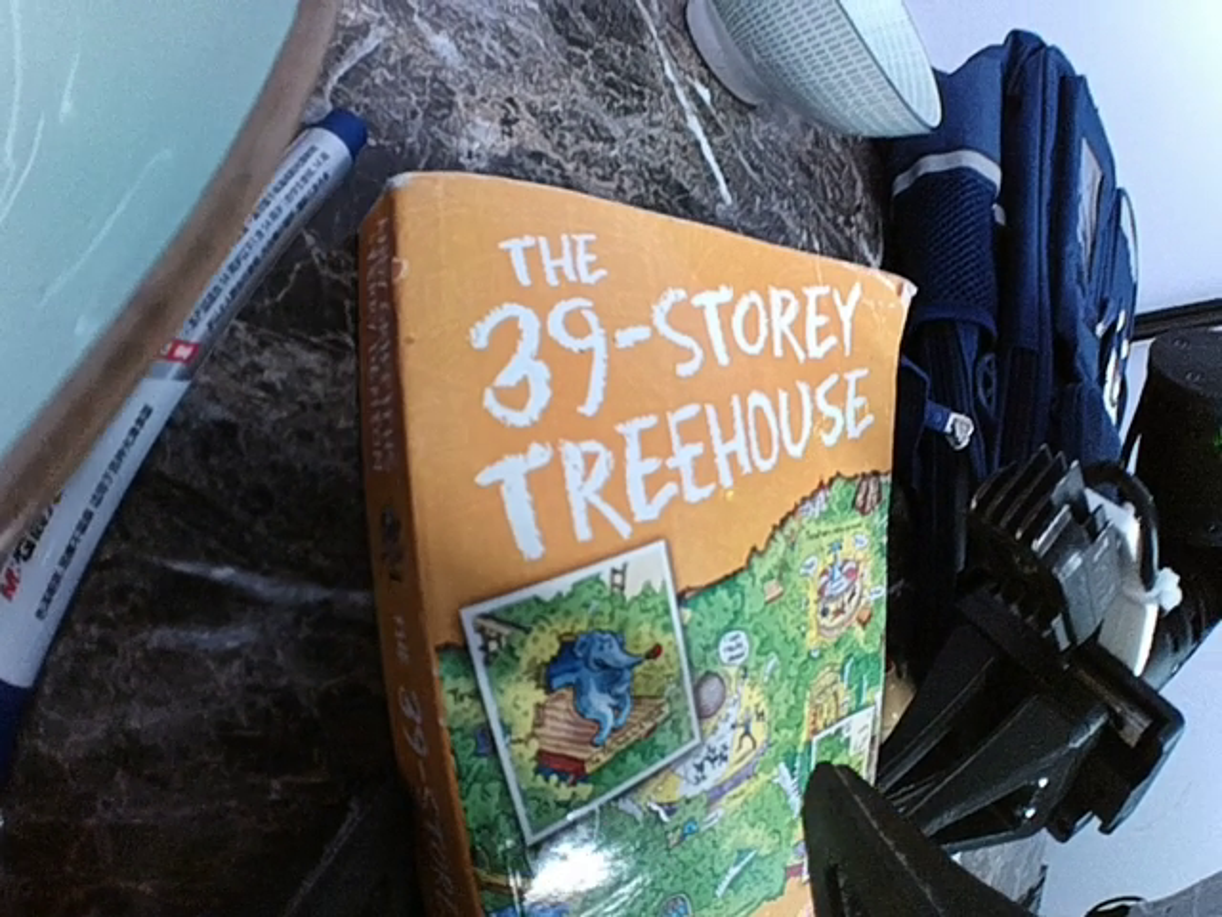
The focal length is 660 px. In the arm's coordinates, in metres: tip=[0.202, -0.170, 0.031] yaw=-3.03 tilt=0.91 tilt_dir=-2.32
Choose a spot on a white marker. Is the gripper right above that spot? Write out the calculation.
White marker: pixel (41, 574)
Spot straight below the gripper: (595, 802)
Error right in the picture ≈ -0.076 m
Error up in the picture ≈ 0.038 m
Picture right, in the arm's axes = (cos(yaw), sin(yaw)) = (cos(-3.03), sin(-3.03)) = (-0.994, -0.111)
Picture up, in the arm's axes = (-sin(yaw), cos(yaw)) = (0.111, -0.994)
Move = error right × picture right + error up × picture up = -0.076 × (-0.994, -0.111) + 0.038 × (0.111, -0.994) = (0.080, -0.029) m
Target = tip + move = (0.202, -0.170) + (0.080, -0.029) = (0.282, -0.199) m
Length of the move = √(0.080² + (-0.029)²) = 0.085 m
Lined up (within 0.02 m)? 0.085 ≥ 0.02, so no
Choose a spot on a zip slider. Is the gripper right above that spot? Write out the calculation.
Zip slider: pixel (948, 421)
Spot straight below the gripper: (595, 802)
Error right in the picture ≈ 0.187 m
Error up in the picture ≈ 0.084 m
Picture right, in the arm's axes = (cos(yaw), sin(yaw)) = (cos(-3.03), sin(-3.03)) = (-0.994, -0.111)
Picture up, in the arm's axes = (-sin(yaw), cos(yaw)) = (0.111, -0.994)
Move = error right × picture right + error up × picture up = 0.187 × (-0.994, -0.111) + 0.084 × (0.111, -0.994) = (-0.177, -0.104) m
Target = tip + move = (0.202, -0.170) + (-0.177, -0.104) = (0.025, -0.274) m
Length of the move = √((-0.177)² + (-0.104)²) = 0.205 m
Lined up (within 0.02 m)? 0.205 ≥ 0.02, so no
